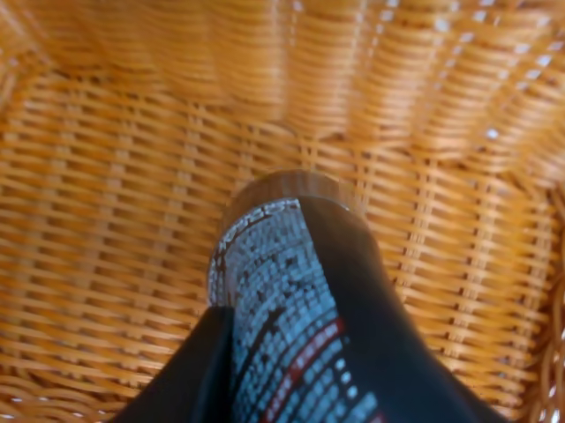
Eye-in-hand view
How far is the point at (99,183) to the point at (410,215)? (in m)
~0.120 meters
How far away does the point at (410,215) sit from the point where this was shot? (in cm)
~20.1 centimeters
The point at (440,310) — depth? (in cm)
~19.7 centimeters
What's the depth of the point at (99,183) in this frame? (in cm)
~20.8 centimeters
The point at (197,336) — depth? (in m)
~0.097 meters
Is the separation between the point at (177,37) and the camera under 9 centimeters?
no
